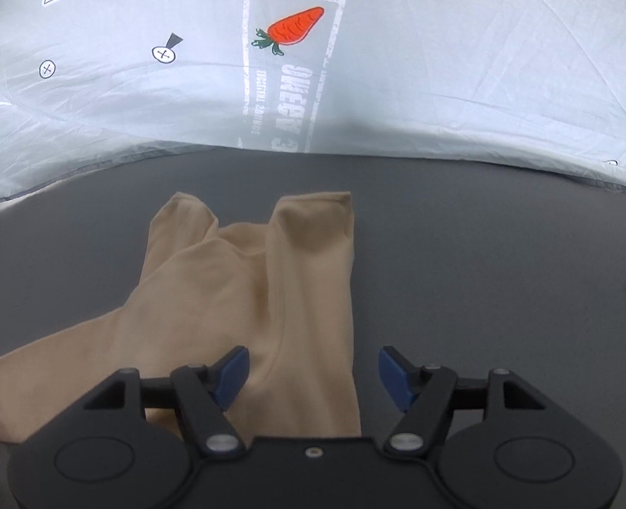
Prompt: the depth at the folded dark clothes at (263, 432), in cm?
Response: I don't see the folded dark clothes anywhere in the frame.

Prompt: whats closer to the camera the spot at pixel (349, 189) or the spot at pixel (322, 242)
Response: the spot at pixel (322, 242)

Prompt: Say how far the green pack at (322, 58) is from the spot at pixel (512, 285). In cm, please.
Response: No green pack in view, so I can't say.

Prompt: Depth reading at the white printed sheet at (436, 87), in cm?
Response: 26.4 cm

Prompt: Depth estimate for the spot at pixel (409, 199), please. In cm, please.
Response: 30.7 cm

